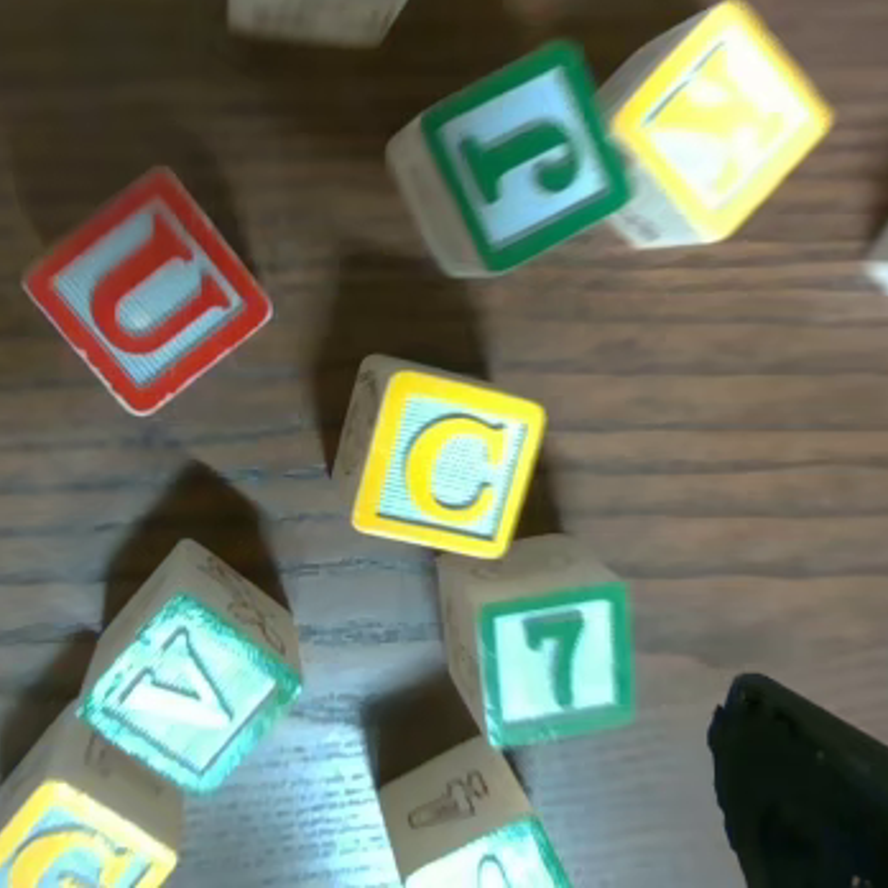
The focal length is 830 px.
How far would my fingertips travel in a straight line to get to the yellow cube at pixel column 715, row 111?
~0.120m
